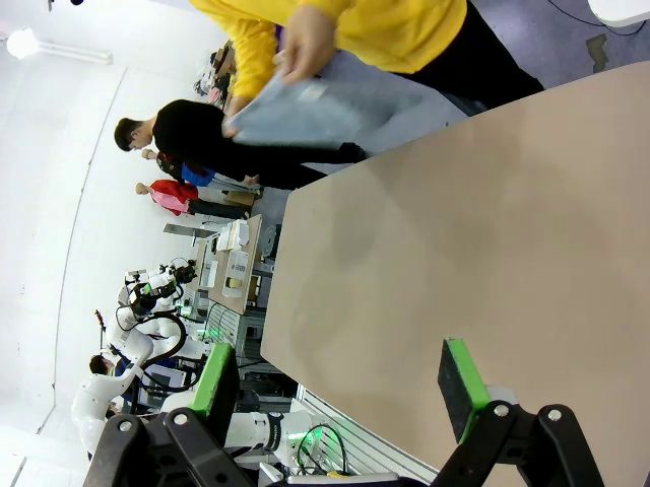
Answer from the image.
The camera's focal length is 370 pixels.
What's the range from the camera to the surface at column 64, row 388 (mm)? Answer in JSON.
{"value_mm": 3926}
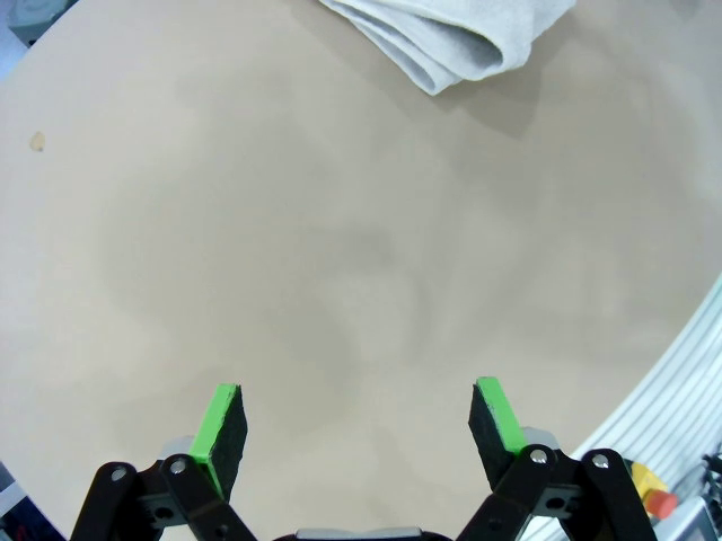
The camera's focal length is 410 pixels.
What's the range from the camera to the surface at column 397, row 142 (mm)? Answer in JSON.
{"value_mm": 273}
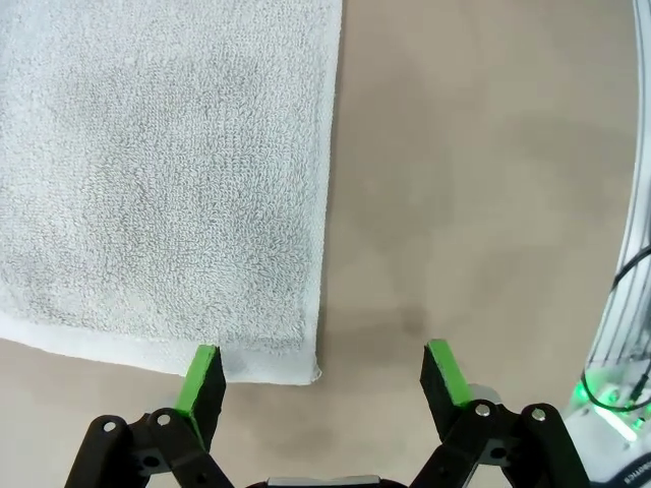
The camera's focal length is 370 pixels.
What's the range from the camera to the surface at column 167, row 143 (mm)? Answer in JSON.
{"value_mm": 128}
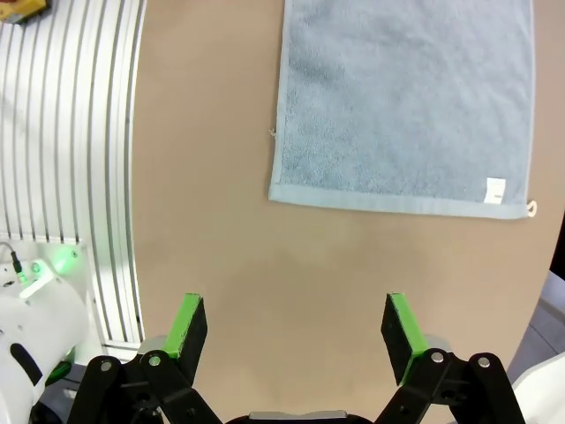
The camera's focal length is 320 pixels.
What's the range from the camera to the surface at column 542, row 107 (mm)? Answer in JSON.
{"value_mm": 314}
